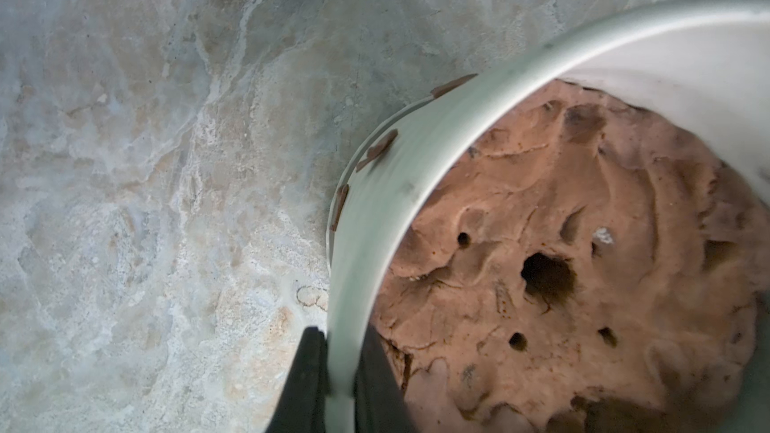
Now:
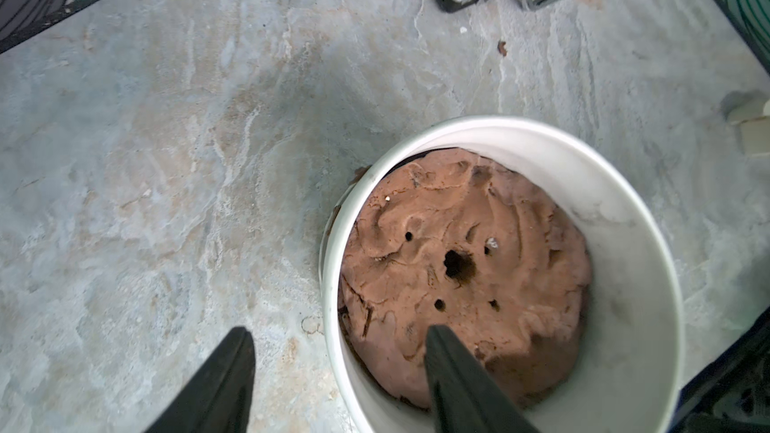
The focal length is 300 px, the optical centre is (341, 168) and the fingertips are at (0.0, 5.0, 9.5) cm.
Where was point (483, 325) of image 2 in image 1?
[589, 369]
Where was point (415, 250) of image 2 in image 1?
[477, 264]
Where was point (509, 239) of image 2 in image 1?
[634, 228]
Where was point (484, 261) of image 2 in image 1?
[590, 268]
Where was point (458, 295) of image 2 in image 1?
[547, 325]
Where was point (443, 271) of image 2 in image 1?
[521, 288]
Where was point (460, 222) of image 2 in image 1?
[550, 210]
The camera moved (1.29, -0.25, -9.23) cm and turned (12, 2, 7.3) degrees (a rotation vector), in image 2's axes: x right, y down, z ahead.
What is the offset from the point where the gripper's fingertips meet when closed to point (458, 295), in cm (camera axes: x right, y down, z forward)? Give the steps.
Match in image 1: (547, 325)
Lens distortion: small
Without the rotation = (547, 325) rotated by (-12, -2, -7.3) degrees = (583, 378)
Shift in x = 583 - 458 = 125 px
Pixels from centre = 583 - 341 = 242 px
Depth = (focal length · move right - pixels from centre · move ahead) / shift = (300 · 1.29 - 242 · (-9.23)) / 125 = (387 - (-2233.66)) / 125 = 2620.66 / 125 = 21.0 cm
Right of the camera ≈ 8.2 cm
Down from the camera ≈ 8.3 cm
From the fingertips = (right, down, depth) - fingertips = (8.2, 8.3, 21.0) - (0.0, 5.0, 9.5) = (8.2, 3.3, 11.5) cm
Would the fingertips close on that exact spot? no
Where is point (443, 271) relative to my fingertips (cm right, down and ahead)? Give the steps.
Match in image 1: (521, 288)
Lens distortion: small
Without the rotation = (521, 288) rotated by (-12, -2, -7.3) degrees = (544, 338)
Shift in x = 544 - 443 = 101 px
Pixels from centre = 544 - 341 = 203 px
Depth = (focal length · move right - pixels from centre · move ahead) / shift = (300 · 1.29 - 203 · (-9.23)) / 101 = (387 - (-1873.69)) / 101 = 2260.69 / 101 = 22.4 cm
Right of the camera ≈ 7.7 cm
Down from the camera ≈ 7.2 cm
From the fingertips = (right, down, depth) - fingertips = (7.7, 7.2, 22.4) - (0.0, 5.0, 9.5) = (7.7, 2.2, 12.9) cm
Would the fingertips close on that exact spot? no
